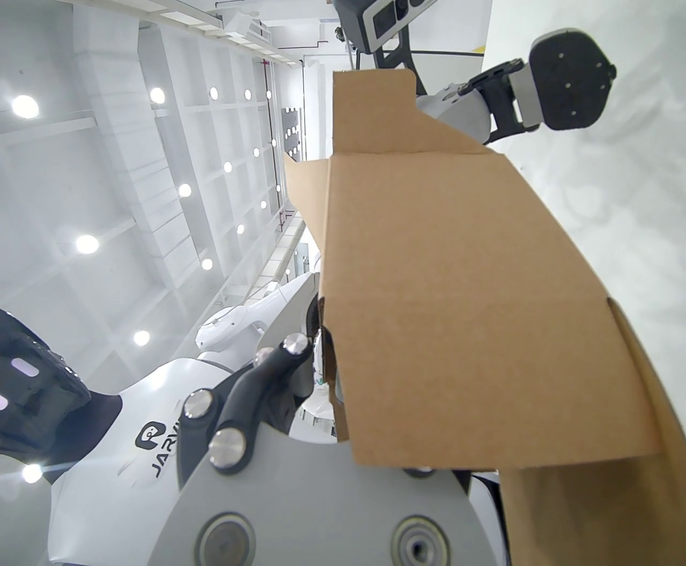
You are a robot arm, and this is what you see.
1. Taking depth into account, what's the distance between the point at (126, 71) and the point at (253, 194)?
The 3D distance between the point at (126, 71) and the point at (253, 194) comes to 3.41 metres.
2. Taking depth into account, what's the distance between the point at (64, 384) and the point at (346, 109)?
The 3D distance between the point at (64, 384) and the point at (346, 109) comes to 0.52 metres.
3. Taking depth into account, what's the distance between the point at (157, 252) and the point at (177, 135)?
The 3D distance between the point at (157, 252) and the point at (177, 135) comes to 2.15 metres.
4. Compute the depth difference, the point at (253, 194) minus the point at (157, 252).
The range offset of the point at (253, 194) beyond the point at (157, 252) is 2.35 metres.
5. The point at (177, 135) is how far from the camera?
In this image, the depth of the point at (177, 135) is roughly 4.42 metres.
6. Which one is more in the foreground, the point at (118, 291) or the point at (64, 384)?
Comparing the point at (118, 291) and the point at (64, 384), the smaller distance from the camera belongs to the point at (64, 384).
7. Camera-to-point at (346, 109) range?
The distance between the lens and the point at (346, 109) is 0.10 metres.
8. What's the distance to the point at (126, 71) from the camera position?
The point at (126, 71) has a depth from the camera of 3.61 metres.
